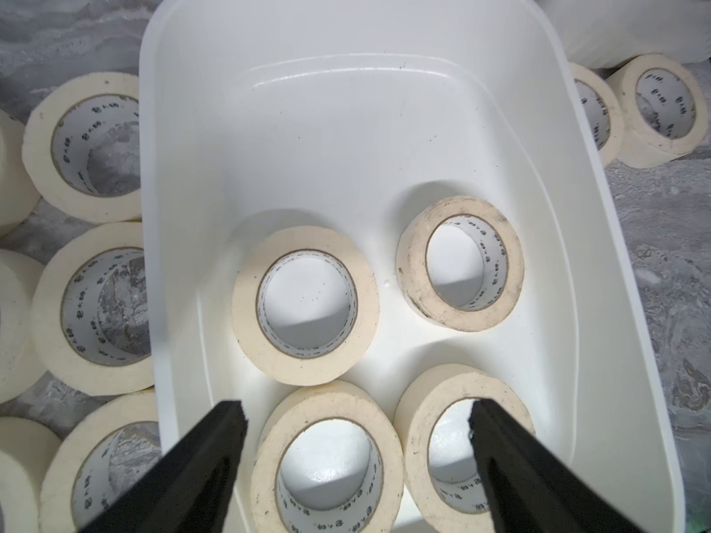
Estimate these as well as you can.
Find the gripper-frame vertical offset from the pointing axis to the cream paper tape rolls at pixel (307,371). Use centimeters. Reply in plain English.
The gripper should go 9.3 cm down.
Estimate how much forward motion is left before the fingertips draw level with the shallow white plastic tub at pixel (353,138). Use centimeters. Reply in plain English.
25.4 cm.
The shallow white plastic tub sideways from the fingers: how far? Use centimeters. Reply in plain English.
Looks like 0.4 cm left.
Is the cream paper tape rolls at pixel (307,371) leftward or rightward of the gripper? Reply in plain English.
Left, as far as I can tell.
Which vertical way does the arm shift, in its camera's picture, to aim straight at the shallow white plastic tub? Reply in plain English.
In the picture, up.
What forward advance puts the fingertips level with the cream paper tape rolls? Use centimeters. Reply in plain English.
I'd say 10.3 cm.
